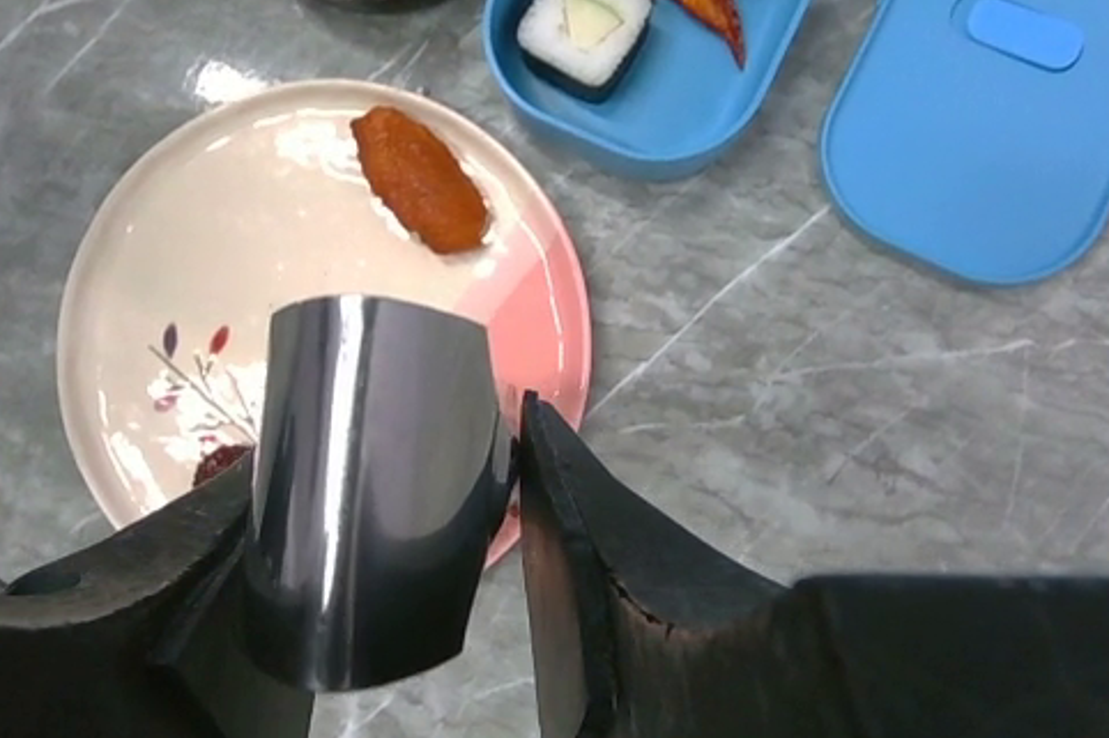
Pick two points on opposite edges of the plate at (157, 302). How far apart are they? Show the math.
Real size ≈ 20.3 cm
Edge pixels: (58, 339), (562, 224)
Apparent size = √((562 − 58)² + (339 − 224)²) = 517 px
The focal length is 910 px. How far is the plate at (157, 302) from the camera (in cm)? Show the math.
Depth = focal length × real size / apparent size = 910 × 20.3 / 517 = 35.7 cm
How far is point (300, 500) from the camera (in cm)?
9.3
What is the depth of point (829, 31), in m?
0.345
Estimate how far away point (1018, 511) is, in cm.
32.0
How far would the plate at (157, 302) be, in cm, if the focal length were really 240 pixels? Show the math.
Depth = focal length × real size / apparent size = 240 × 20.3 / 517 = 9.4 cm
